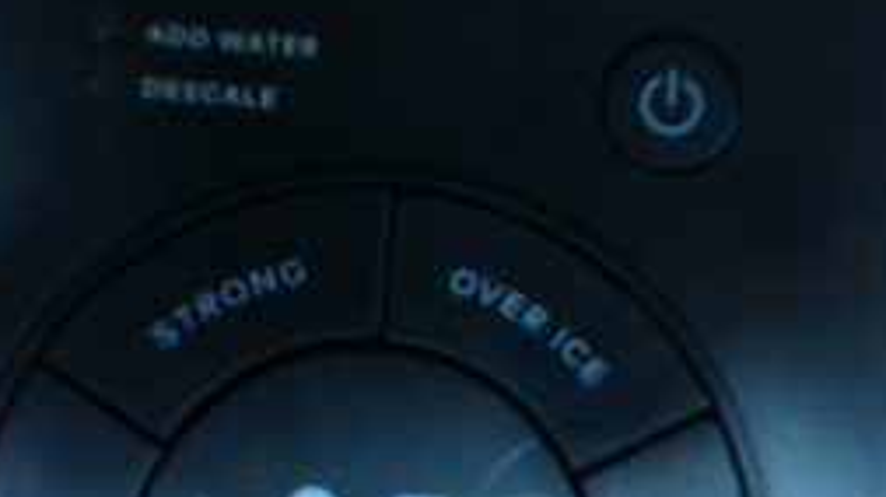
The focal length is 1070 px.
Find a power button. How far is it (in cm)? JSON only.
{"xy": [670, 92], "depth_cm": 9.4}
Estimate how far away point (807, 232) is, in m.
0.094
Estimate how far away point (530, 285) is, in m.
0.092
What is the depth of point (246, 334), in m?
0.091
